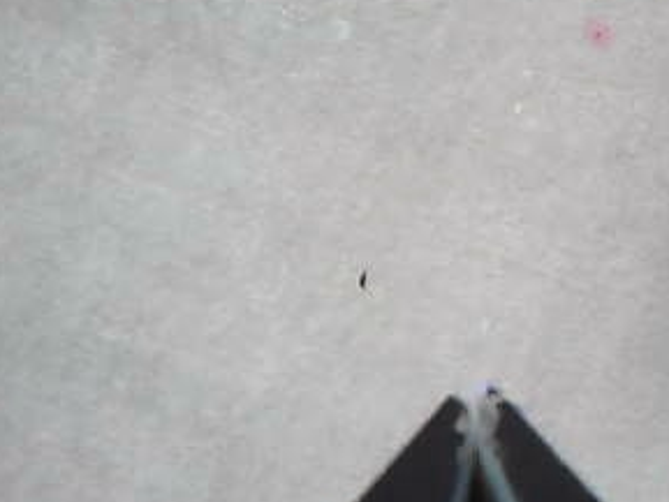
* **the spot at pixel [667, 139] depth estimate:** 39 cm
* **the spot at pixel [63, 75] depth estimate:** 39 cm
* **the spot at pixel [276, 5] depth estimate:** 40 cm
